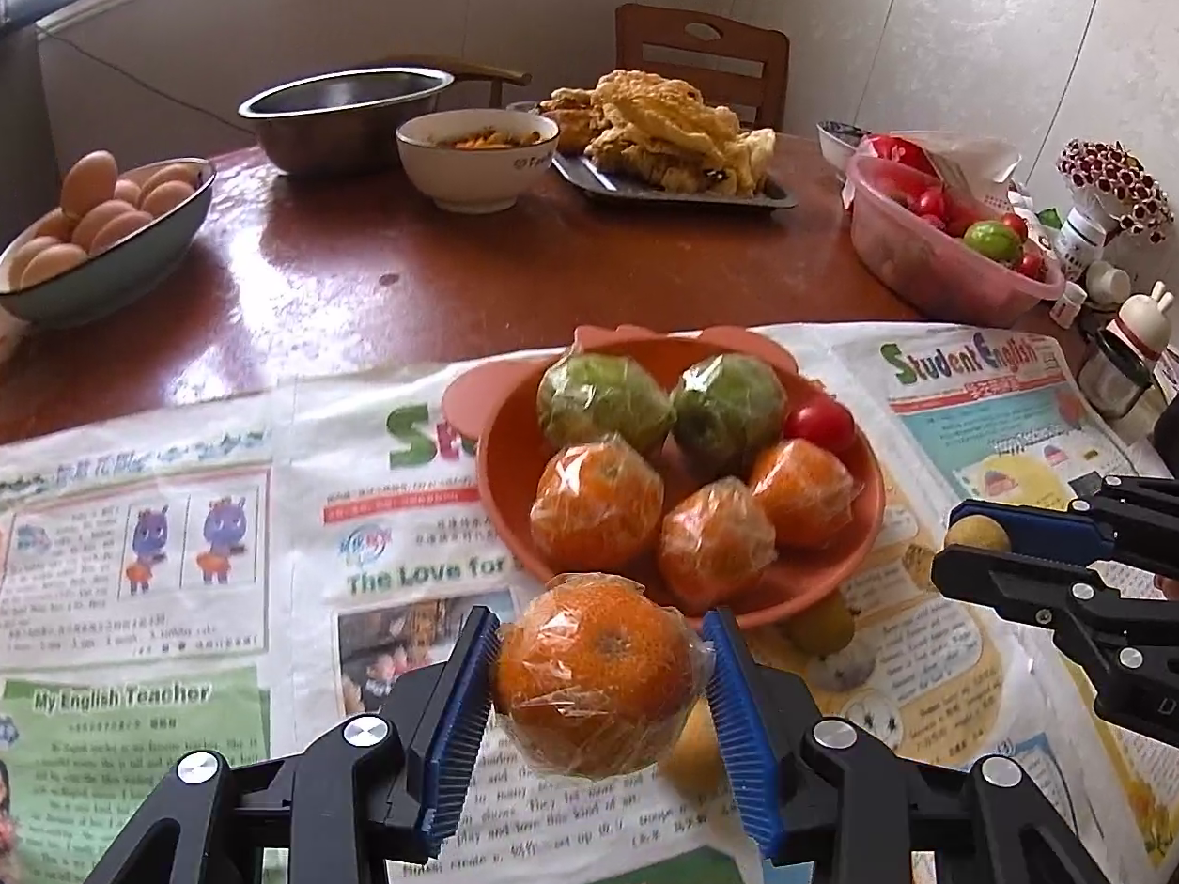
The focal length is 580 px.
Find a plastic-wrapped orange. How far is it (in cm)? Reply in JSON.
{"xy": [596, 673], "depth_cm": 9.6}
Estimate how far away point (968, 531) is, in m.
0.157
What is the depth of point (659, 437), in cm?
21.3
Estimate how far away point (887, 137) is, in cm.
43.5
